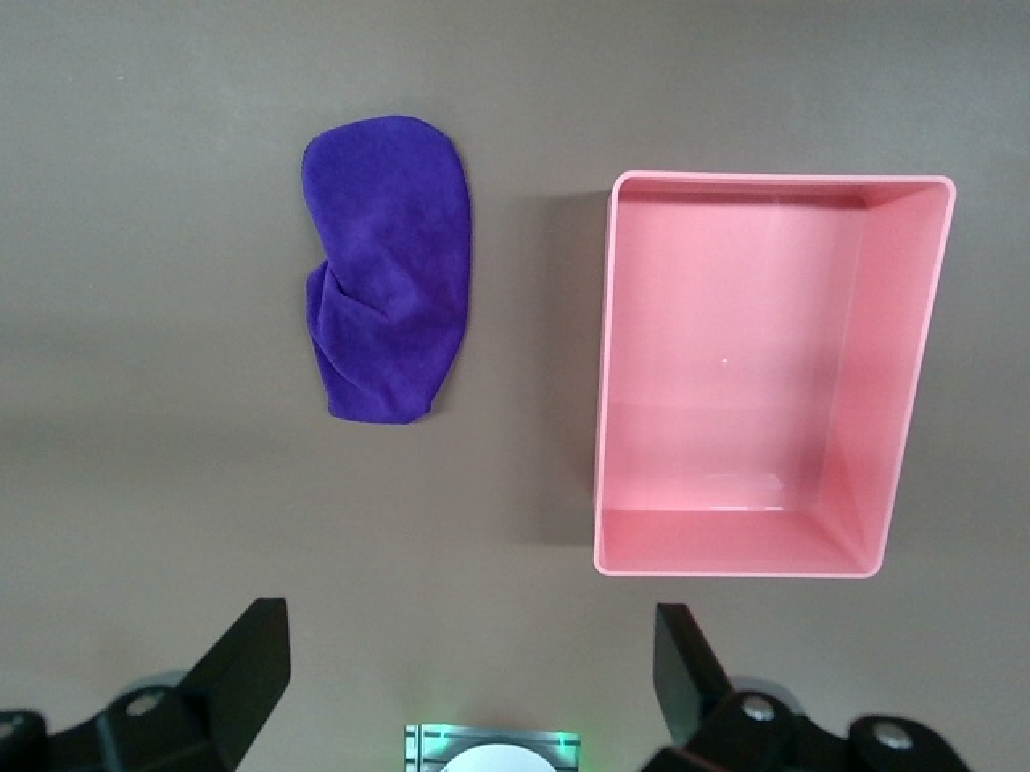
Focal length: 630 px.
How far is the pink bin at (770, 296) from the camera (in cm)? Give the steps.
Physical span ≈ 24.7 cm
Opposite edges: (602, 366), (916, 382)
Apparent span = √((916 − 602)² + (382 − 366)²) = 314 px
Distance from the camera = focal length × physical span ÷ apparent span = 630 × 24.7 ÷ 314 = 49.6 cm
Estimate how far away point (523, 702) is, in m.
0.683
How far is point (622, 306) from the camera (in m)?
0.553
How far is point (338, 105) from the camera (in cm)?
51.4
